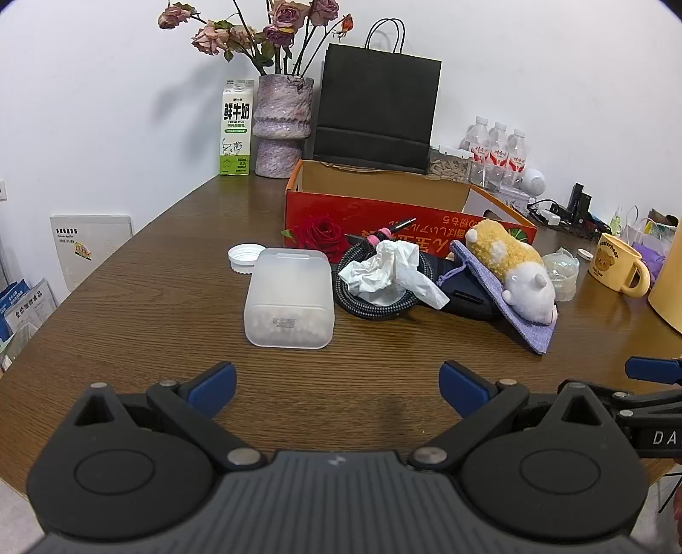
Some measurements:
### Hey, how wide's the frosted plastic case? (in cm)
About 6.4 cm

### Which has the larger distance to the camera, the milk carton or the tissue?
The milk carton

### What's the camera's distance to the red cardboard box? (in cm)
About 57.0 cm

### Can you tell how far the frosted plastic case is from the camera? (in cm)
About 22.5 cm

